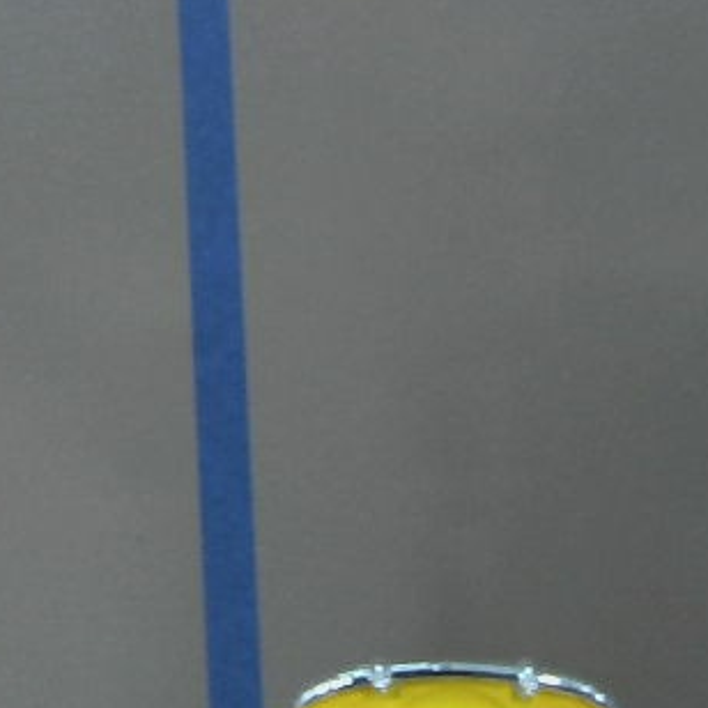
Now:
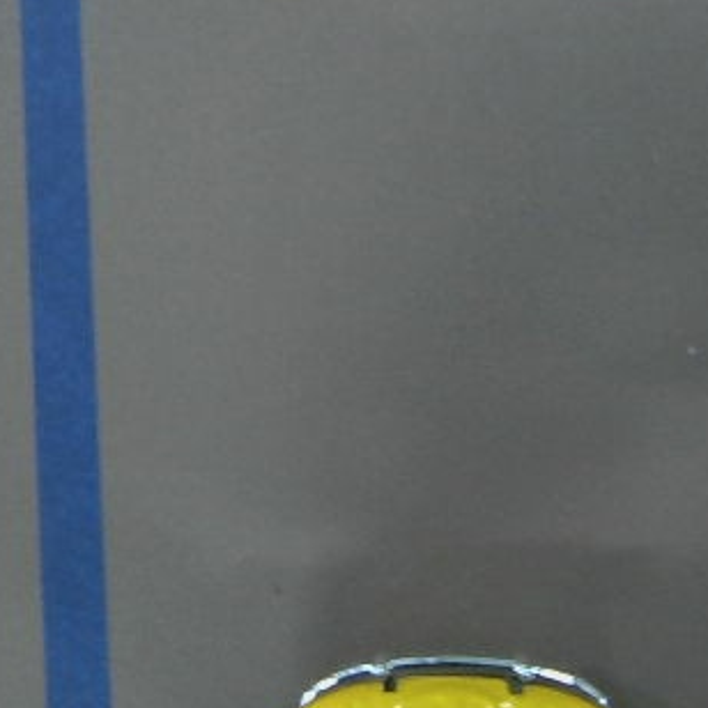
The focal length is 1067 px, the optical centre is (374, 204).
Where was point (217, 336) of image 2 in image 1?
[354, 472]
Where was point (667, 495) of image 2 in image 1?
out of view
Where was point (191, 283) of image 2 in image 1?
[332, 426]
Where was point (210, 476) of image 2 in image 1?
[349, 592]
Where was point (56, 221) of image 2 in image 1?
[216, 369]
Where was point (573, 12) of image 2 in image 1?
[664, 195]
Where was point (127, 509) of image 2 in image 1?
[279, 618]
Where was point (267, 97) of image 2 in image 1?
[397, 265]
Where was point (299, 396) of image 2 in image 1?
[425, 526]
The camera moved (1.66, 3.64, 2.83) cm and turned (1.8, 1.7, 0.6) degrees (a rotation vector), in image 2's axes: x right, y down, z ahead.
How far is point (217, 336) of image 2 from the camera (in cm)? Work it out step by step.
In image 1: (354, 472)
Lens distortion: small
Without the rotation = (354, 472) rotated by (-1.8, -1.7, -0.6) degrees = (325, 509)
Parallax in y = 509 - 336 = 173 px
Pixels from centre = 509 - 204 = 305 px
Depth = (focal length · move down - pixels from centre · move ahead) / parallax = (1067 · 3.64 - 305 · 2.83) / 173 = (3883.88 - 863.15) / 173 = 3020.73 / 173 = 17.5 cm
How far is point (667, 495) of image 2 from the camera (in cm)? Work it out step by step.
In image 1: out of view, so can't triangulate
Depth by eye ≈ 16.7 cm
